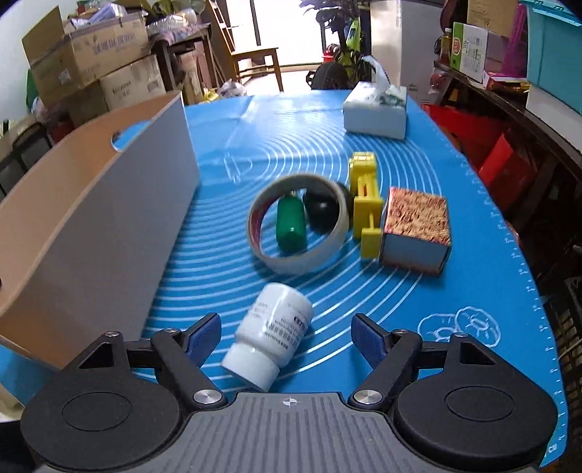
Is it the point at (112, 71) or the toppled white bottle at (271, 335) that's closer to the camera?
The toppled white bottle at (271, 335).
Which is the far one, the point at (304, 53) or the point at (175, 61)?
The point at (304, 53).
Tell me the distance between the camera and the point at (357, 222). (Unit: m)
Roughly 0.210m.
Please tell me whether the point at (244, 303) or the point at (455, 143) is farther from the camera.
The point at (455, 143).
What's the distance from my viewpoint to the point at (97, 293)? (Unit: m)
Roughly 0.128m.
